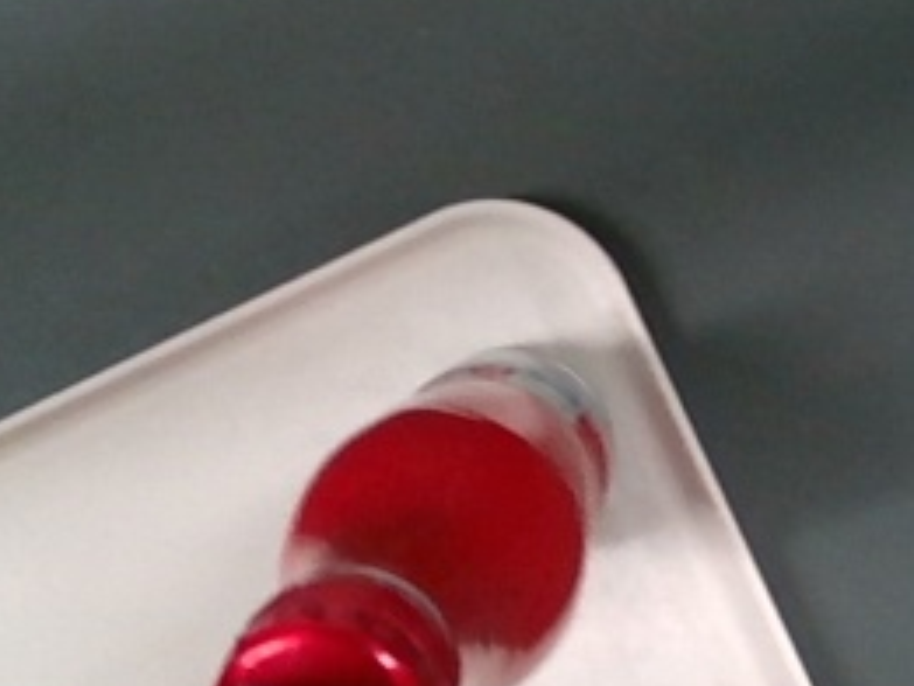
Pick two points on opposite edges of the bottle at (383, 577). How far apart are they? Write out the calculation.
Actual span ≈ 4.4 cm
Endpoints: (288, 534), (543, 651)
Span in the image = √((543 − 288)² + (651 − 534)²) = 281 px
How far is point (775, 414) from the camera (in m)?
0.331
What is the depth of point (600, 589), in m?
0.334
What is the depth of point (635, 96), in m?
0.329
